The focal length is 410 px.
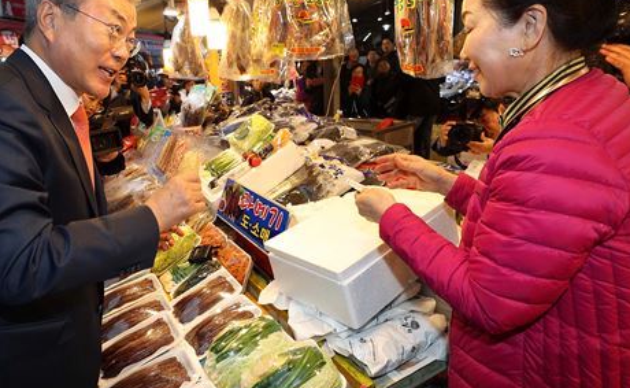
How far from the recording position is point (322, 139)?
2.67m

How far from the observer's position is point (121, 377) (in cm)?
156

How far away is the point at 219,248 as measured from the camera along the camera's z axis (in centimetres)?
219

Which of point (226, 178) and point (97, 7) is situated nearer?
point (97, 7)

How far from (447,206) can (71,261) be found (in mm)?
1286

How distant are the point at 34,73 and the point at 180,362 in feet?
3.72

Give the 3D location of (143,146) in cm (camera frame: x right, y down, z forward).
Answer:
(-154, -43, 356)

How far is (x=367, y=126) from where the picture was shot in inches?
194

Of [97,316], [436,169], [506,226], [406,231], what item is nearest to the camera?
[506,226]

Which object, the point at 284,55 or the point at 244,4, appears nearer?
the point at 284,55

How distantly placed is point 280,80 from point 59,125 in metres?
2.13

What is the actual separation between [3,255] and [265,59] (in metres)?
2.23

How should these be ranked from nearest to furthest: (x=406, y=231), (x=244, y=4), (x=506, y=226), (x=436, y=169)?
1. (x=506, y=226)
2. (x=406, y=231)
3. (x=436, y=169)
4. (x=244, y=4)

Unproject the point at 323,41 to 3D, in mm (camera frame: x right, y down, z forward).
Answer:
(50, -928, 2466)

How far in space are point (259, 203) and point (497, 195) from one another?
3.78ft

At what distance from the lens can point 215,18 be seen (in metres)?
3.96

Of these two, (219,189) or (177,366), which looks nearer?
(177,366)

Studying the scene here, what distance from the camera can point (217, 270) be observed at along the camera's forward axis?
2.02m

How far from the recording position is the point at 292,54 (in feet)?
8.22

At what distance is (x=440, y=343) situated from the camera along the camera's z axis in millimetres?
1541

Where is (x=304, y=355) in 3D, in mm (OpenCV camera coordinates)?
(-39, 532, 1413)

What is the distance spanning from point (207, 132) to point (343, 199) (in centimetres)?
194

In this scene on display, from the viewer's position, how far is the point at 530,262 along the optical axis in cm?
94
